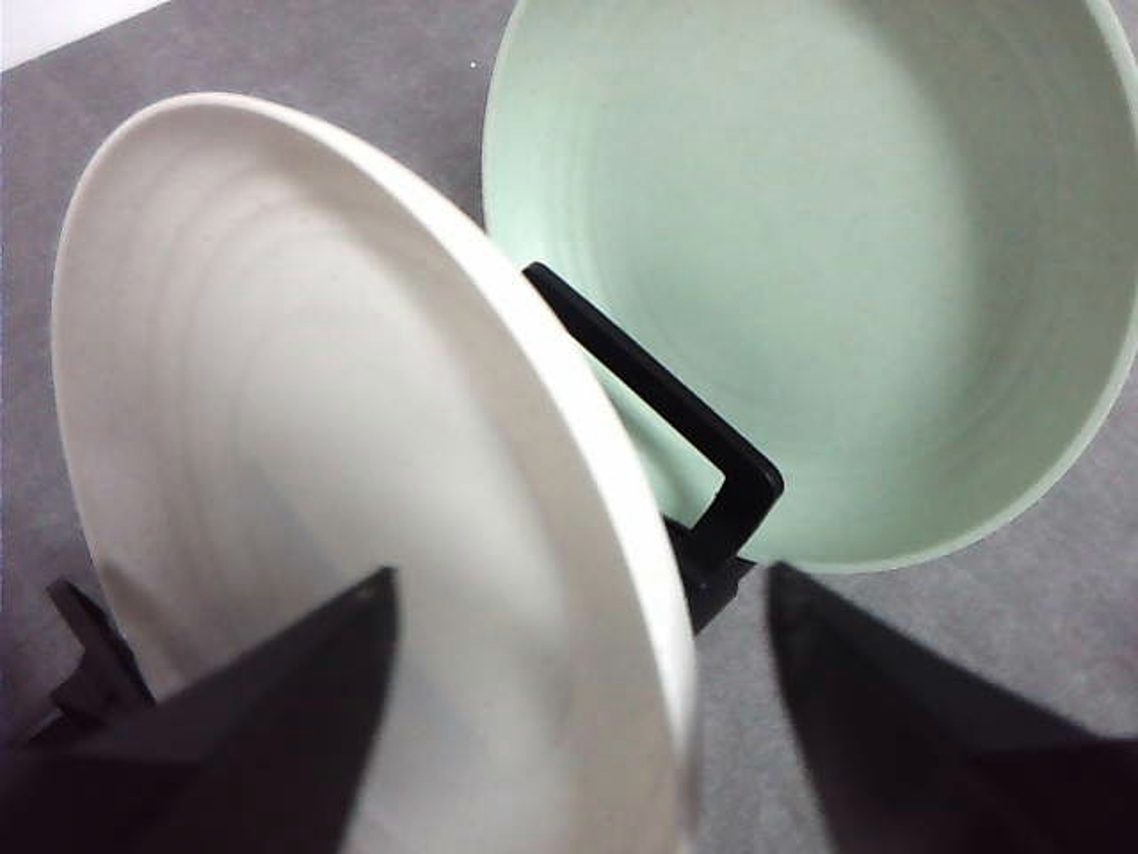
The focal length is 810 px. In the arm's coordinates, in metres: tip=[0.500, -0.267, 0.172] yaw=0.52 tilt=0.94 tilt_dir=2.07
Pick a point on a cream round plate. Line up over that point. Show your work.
Cream round plate: pixel (340, 463)
Where the gripper would land: (581, 594)
Gap right in the picture ≈ -0.055 m
Gap up in the picture ≈ 0.047 m
Picture right, in the arm's axes = (cos(yaw), sin(yaw)) = (cos(0.52), sin(0.52)) = (0.868, 0.497)
Picture up, in the arm's axes = (-sin(yaw), cos(yaw)) = (-0.497, 0.868)
Move = gap right * picture right + gap up * picture up = -0.055 * (0.868, 0.497) + 0.047 * (-0.497, 0.868) = (-0.071, 0.013) m
New position = tip + move = (0.500, -0.267) + (-0.071, 0.013) = (0.429, -0.254) m
Distance to move = sqrt((-0.071)^2 + 0.013^2) = 0.072 m
Lined up already (within 0.02 m)? 0.072 >= 0.02, so no
